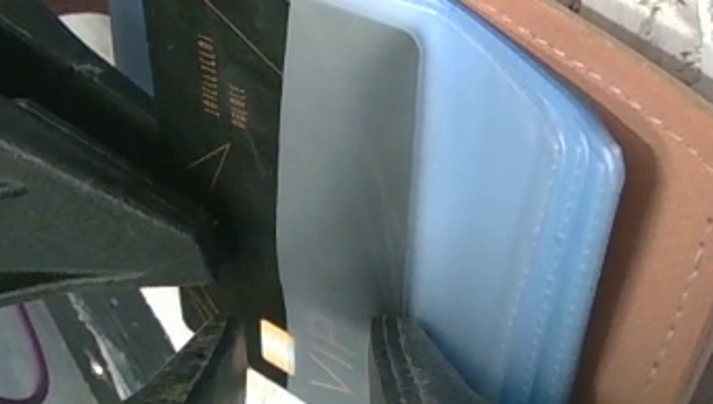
Point [440, 252] appears at a camera distance of 5.0 in.
The depth of point [657, 135] is 3.6 in.
Checking point [124, 187] against point [645, 5], the farther from the camera turns out to be point [124, 187].
The distance separating point [366, 300] and point [657, 135] is roughly 2.6 in.
The picture puts point [366, 300] at a depth of 5.8 in.
